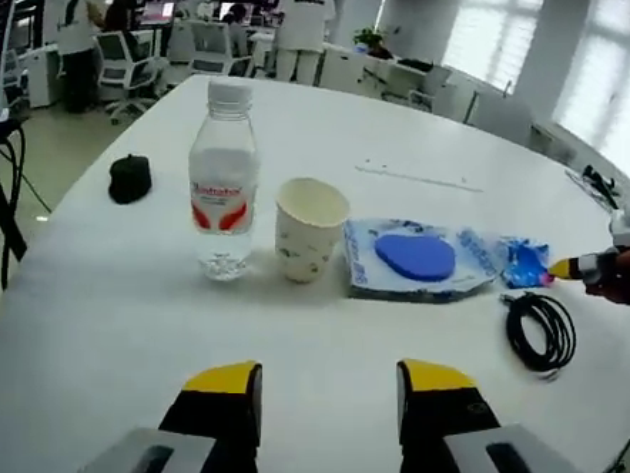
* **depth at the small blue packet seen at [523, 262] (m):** 0.385
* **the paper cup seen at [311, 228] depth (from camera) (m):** 0.240
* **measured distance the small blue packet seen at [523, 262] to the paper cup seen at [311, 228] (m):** 0.360
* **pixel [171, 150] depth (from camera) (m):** 0.449
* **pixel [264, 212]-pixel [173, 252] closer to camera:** pixel [173, 252]
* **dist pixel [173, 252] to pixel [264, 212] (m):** 0.127
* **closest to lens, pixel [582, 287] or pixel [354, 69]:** pixel [582, 287]
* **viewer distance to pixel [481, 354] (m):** 0.262
